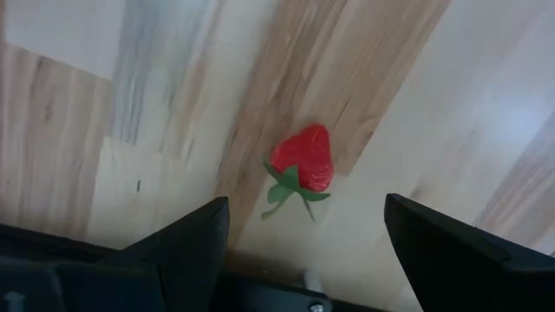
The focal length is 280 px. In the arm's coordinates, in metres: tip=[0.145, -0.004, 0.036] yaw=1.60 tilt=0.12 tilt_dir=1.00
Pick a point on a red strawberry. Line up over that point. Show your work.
Red strawberry: pixel (303, 162)
Spot straight below the gripper: (295, 174)
Gap right in the image ~ 0.003 m
Gap up in the image ~ 0.006 m
Image right, in the arm's axes = (cos(yaw), sin(yaw)) = (cos(1.60), sin(1.60)) = (-0.029, 1.000)
Image up, in the arm's axes = (-sin(yaw), cos(yaw)) = (-1.000, -0.029)
Move = gap right * image right + gap up * image up = 0.003 * (-0.029, 1.000) + 0.006 * (-1.000, -0.029) = (-0.006, 0.003) m
Target = tip + move = (0.145, -0.004) + (-0.006, 0.003) = (0.139, -0.001) m
Length of the move = sqrt((-0.006)**2 + 0.003**2) = 0.007 m
Lined up before the move (within 0.02 m)? 0.007 < 0.02, so yes
